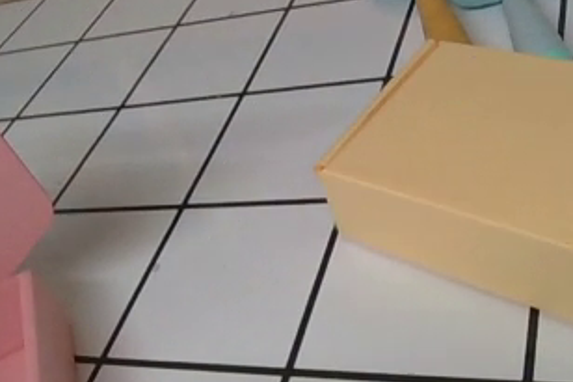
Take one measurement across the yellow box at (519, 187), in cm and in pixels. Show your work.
Real size ~ 10.9 cm
Endpoints: (483, 287), (565, 61)
Size in the image = sqrt((565 - 483)**2 + (287 - 61)**2) = 240 px
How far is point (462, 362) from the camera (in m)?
0.287
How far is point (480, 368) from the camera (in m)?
0.283
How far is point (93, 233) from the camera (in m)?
0.421
